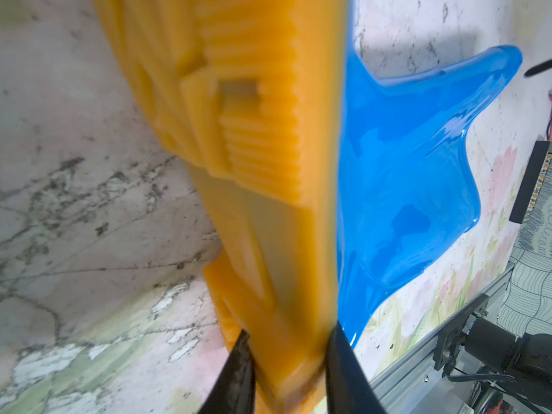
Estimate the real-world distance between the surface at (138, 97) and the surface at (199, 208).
46 mm
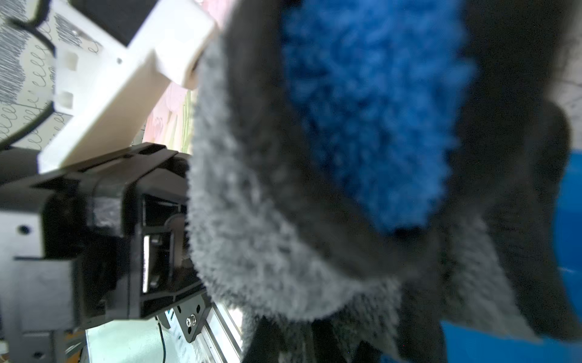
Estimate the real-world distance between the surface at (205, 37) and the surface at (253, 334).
106 mm
